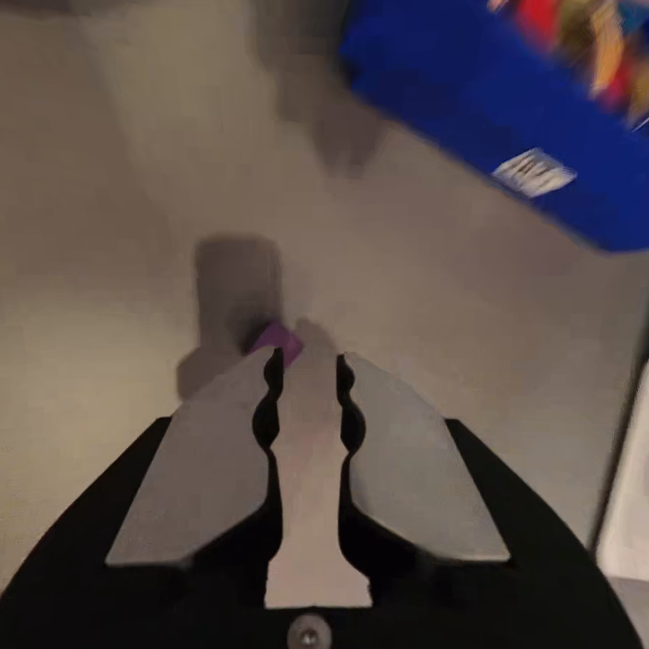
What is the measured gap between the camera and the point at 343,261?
0.858 ft

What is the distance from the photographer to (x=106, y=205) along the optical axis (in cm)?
21.1

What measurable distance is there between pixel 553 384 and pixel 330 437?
20.9cm

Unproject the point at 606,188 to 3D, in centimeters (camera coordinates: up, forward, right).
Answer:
(8.3, 26.4, 18.1)

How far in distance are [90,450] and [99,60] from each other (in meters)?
0.21

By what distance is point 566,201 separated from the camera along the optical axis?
296mm

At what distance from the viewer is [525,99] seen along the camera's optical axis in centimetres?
22.0

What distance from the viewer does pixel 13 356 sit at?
0.620 feet

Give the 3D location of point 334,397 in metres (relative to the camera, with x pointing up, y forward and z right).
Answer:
(-0.052, 0.254, 0.006)

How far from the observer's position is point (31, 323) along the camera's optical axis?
193 millimetres

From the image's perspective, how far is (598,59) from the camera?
28.3 cm

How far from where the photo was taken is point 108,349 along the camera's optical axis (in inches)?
8.09

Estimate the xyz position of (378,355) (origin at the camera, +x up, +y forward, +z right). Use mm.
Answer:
(-25, 267, 37)

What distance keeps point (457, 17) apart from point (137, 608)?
24.0 cm

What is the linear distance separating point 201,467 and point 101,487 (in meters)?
0.02

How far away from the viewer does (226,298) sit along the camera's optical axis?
0.23m

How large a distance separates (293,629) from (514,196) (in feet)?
1.11
